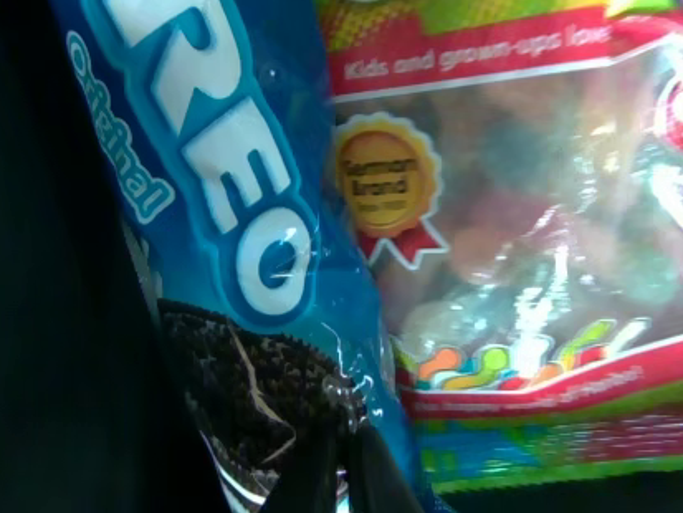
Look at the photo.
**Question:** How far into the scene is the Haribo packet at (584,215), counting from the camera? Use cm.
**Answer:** Roughly 10.7 centimeters

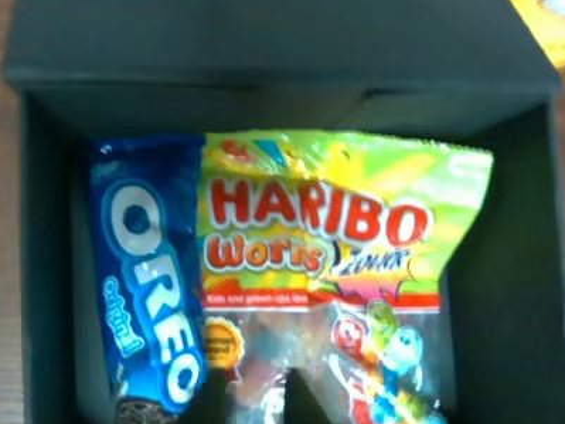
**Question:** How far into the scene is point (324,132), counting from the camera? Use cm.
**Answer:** Roughly 21.2 centimeters

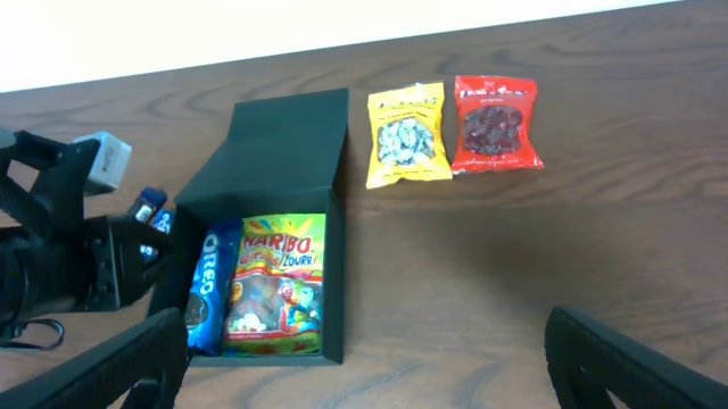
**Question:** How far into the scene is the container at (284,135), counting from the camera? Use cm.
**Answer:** Roughly 56.2 centimeters

